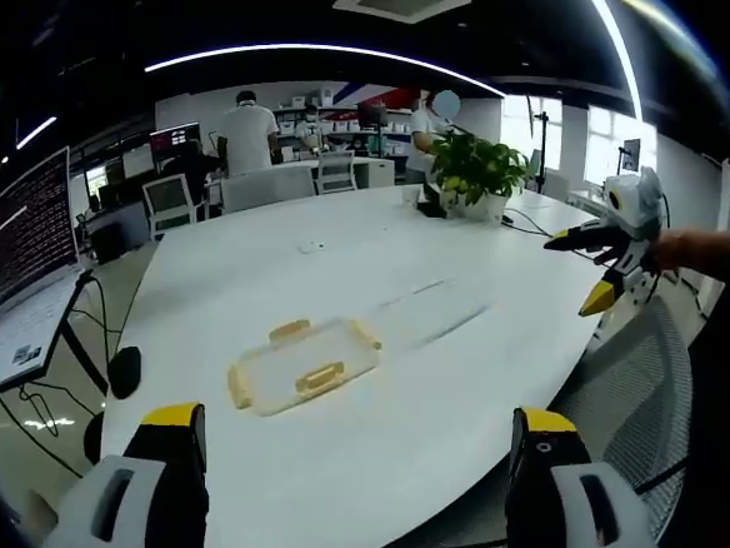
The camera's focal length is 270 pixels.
Q: is the spot at pixel (494, 461) closer than 0.3 meters to the camera
A: yes
Q: closer to camera: the spot at pixel (485, 150) or the spot at pixel (504, 138)?
A: The spot at pixel (485, 150), it seems.
Q: Does the spot at pixel (481, 74) fall at a range of less than 9 meters from the camera?
A: yes
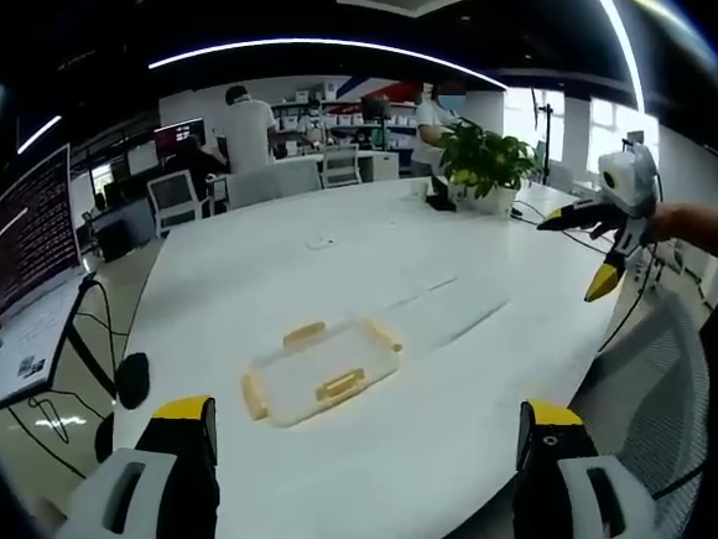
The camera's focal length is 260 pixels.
Q: is the spot at pixel (152, 306) closer than 0.2 meters to the camera
A: no
Q: closer to camera: the spot at pixel (308, 181) or the spot at pixel (324, 129)?
A: The spot at pixel (308, 181), it seems.
Q: Does the spot at pixel (575, 354) fall at a range of less than 0.5 meters from the camera?
A: yes
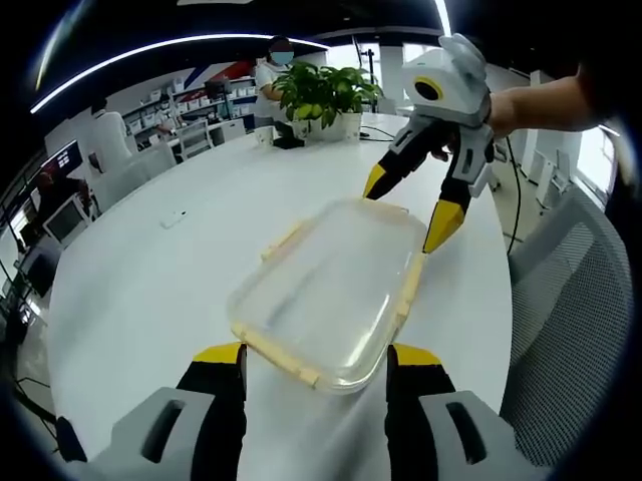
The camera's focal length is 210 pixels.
Q: is the spot at pixel (155, 249) closer than 0.45 meters to the camera
A: yes
Q: closer to camera: the spot at pixel (216, 284) or the spot at pixel (228, 153)?
A: The spot at pixel (216, 284), it seems.
Q: Does the spot at pixel (305, 397) fall at a range of less than 0.08 meters from the camera?
A: no
